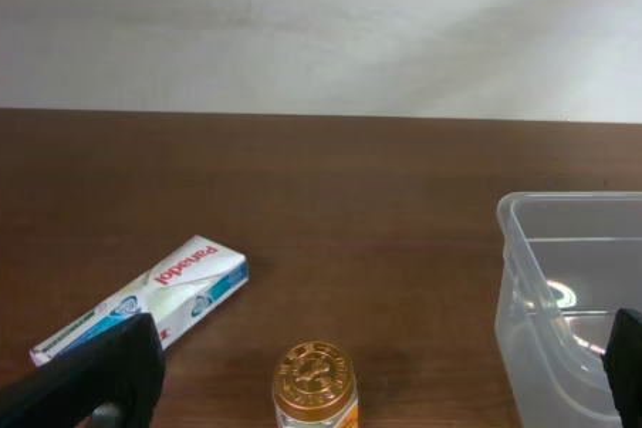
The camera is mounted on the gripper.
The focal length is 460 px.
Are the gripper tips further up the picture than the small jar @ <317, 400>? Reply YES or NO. YES
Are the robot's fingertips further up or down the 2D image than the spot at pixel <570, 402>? up
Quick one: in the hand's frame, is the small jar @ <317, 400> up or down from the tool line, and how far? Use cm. 11.7 cm down
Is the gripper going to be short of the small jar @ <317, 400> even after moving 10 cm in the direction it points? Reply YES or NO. NO
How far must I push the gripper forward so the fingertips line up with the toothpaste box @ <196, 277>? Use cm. about 17.7 cm
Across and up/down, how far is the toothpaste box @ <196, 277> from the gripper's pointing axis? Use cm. 13.1 cm left, then 12.9 cm down
